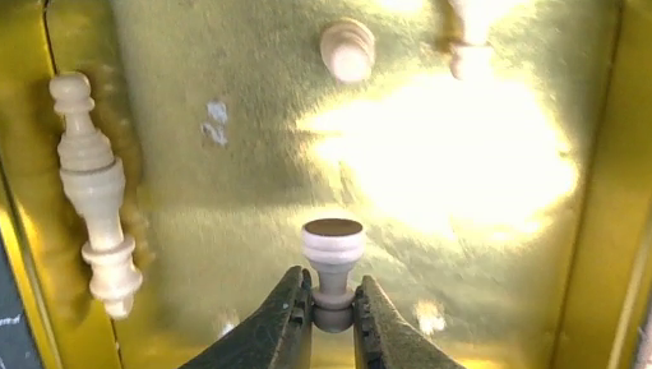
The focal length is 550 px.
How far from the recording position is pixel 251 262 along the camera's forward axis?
0.195 m

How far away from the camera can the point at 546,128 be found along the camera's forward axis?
0.176 m

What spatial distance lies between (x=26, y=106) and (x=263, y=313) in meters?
0.094

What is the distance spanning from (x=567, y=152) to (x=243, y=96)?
106 mm

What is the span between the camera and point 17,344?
0.215 metres

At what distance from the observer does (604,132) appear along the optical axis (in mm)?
173

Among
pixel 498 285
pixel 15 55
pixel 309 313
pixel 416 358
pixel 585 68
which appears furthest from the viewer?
pixel 498 285

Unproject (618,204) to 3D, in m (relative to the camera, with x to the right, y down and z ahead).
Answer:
(0.088, 0.006, 0.163)

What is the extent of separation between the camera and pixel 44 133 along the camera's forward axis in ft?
0.527

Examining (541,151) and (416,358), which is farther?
(541,151)

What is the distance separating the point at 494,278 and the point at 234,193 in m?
0.097

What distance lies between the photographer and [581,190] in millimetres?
183

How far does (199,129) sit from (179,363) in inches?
3.74

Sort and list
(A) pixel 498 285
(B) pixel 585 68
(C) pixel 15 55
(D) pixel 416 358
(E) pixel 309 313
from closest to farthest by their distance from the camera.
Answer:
(D) pixel 416 358 → (E) pixel 309 313 → (C) pixel 15 55 → (B) pixel 585 68 → (A) pixel 498 285

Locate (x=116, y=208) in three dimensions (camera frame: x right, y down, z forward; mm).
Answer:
(-66, 8, 176)

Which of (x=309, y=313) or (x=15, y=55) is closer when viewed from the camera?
(x=309, y=313)

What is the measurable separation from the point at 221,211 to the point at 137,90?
4.7cm

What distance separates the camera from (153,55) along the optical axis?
169 millimetres

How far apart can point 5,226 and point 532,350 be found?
18.2 centimetres

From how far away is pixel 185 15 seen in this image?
0.165 metres

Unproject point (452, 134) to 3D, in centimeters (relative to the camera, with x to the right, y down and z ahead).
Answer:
(4.1, -1.6, 17.7)

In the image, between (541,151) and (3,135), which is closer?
(3,135)

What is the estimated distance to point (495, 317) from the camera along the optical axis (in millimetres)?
203
